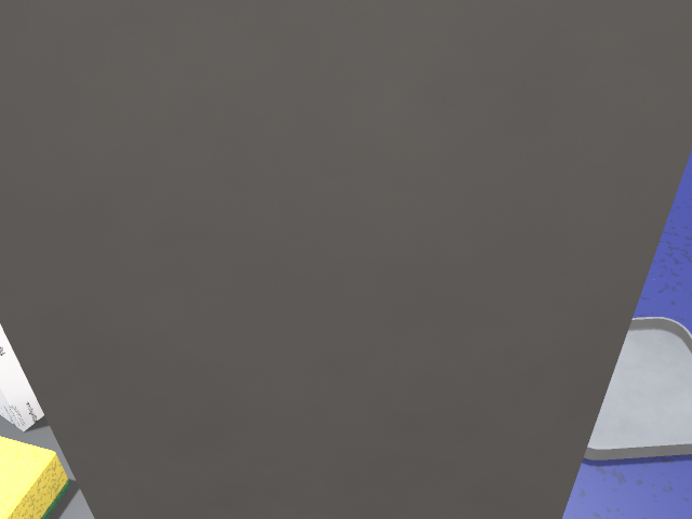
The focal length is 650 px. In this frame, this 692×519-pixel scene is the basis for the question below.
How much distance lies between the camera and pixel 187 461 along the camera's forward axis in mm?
327

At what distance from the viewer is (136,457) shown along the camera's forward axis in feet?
1.064

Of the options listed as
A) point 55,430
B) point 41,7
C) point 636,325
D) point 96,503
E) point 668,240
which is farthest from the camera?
point 668,240

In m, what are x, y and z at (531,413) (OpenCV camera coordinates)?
(0.088, 0.073, 0.310)

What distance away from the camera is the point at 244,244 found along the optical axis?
0.799 ft

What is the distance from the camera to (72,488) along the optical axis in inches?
18.76

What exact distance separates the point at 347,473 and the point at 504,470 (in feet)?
0.267

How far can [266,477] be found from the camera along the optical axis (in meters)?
0.337

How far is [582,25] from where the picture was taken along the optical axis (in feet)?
0.641

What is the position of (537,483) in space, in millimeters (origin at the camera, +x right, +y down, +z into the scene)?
(102, 119, 347)

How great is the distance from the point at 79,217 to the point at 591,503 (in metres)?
0.399

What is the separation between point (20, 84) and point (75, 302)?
0.299 feet

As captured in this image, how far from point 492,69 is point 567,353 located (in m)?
0.138

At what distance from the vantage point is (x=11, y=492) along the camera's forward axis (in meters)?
0.429

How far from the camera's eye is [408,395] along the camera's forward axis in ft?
0.982

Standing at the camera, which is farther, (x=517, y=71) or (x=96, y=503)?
(x=96, y=503)

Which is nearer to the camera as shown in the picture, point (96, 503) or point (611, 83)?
point (611, 83)

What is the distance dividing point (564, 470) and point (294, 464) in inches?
5.54

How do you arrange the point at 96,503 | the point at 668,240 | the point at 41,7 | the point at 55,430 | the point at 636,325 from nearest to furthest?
1. the point at 41,7
2. the point at 55,430
3. the point at 96,503
4. the point at 636,325
5. the point at 668,240

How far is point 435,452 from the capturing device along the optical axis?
32.7 cm

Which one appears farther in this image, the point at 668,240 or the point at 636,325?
the point at 668,240

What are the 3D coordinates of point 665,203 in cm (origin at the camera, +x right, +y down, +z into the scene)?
(11.6, -2.0, 23.6)

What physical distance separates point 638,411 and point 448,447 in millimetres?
267
